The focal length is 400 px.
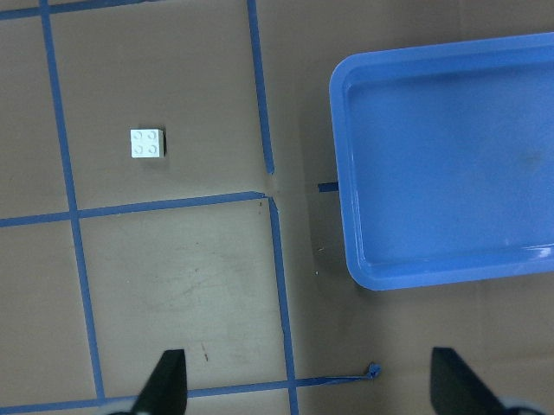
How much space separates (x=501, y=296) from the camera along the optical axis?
0.491 m

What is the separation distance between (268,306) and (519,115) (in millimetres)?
377

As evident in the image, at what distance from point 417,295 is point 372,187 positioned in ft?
0.477

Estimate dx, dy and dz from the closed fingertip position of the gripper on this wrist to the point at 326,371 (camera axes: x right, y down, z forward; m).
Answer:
(0.046, 0.149, 0.343)

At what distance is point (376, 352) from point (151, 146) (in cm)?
37.3

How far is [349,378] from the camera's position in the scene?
0.503m

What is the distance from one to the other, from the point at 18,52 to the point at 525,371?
732 millimetres

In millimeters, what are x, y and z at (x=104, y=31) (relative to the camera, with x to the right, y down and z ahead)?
(-208, -207, 470)

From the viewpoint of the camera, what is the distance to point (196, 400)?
0.509 meters

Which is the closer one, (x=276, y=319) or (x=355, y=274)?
(x=355, y=274)

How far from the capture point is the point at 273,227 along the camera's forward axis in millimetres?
487

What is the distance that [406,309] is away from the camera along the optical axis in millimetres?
495

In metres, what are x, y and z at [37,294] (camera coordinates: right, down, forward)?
(-0.304, 0.110, 0.499)

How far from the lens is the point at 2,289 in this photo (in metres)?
0.499

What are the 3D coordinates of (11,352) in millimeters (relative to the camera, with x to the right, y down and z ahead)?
(-342, 185, 506)

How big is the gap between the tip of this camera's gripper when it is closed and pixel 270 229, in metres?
0.330

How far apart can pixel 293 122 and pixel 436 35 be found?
19.3 cm

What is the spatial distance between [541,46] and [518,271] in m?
0.251

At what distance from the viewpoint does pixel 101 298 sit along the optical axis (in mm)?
499

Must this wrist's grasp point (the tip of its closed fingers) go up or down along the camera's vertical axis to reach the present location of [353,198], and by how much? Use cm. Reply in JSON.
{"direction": "up", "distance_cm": 6.9}

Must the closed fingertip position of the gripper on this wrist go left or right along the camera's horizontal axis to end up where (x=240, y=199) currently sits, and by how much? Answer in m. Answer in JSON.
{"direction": "left", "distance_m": 0.061}

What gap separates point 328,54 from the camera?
469 millimetres

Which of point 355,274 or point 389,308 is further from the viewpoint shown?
point 389,308

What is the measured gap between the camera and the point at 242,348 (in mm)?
503
